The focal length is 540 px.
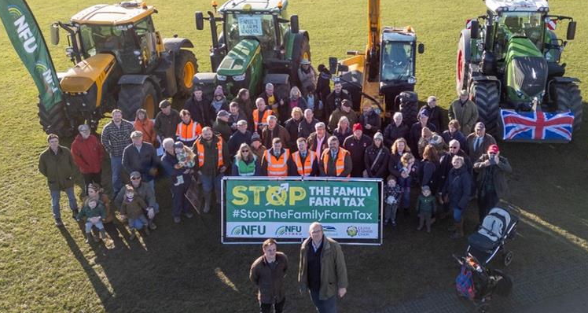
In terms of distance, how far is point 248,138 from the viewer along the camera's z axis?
324 inches

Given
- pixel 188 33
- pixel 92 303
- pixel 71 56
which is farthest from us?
pixel 188 33

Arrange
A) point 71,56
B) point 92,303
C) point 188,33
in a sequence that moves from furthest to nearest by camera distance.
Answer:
point 188,33 → point 71,56 → point 92,303

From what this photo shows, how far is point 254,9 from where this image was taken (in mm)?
11344

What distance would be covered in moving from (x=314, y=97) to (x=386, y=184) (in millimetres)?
3209

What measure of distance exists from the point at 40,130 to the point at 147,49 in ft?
9.38

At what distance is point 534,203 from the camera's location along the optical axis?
843 cm

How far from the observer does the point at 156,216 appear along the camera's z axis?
8.44 metres

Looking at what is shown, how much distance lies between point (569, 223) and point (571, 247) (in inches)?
24.2

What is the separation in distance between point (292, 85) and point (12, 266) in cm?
671

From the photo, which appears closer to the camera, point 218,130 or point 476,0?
point 218,130

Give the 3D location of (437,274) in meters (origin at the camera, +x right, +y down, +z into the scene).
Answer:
(1.85, 1.53, 6.95)

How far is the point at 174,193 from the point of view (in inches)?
317

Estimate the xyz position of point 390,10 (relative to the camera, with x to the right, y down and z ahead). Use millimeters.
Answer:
(3601, -5451, 20183)

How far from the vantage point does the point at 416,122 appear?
9210 mm

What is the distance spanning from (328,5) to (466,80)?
35.0 ft

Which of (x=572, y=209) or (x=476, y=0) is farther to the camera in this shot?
(x=476, y=0)

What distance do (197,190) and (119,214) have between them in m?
1.34

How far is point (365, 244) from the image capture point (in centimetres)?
737

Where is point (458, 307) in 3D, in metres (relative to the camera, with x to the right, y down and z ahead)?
(1.97, 1.81, 6.42)

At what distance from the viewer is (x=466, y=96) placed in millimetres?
9005

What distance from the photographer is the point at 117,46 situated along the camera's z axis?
10.9 meters

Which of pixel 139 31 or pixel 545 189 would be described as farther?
pixel 139 31
